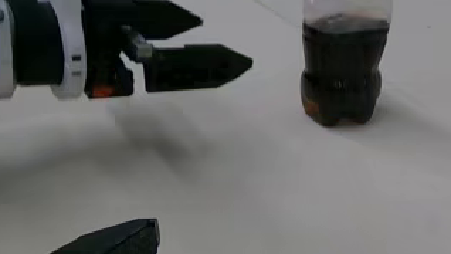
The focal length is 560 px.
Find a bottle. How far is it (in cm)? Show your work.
Pixel: (348, 10)
Edges: (302, 4), (392, 5)
Size in pixels = sqrt((392 - 302)**2 + (5 - 4)**2) = 90 px
Physical size ~ 6.1 cm
Depth = focal length * physical size / size in pixels = 560 * 6.1 / 90 = 38.0 cm
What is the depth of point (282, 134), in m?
0.411
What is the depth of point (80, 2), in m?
0.315
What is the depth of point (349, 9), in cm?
37.5
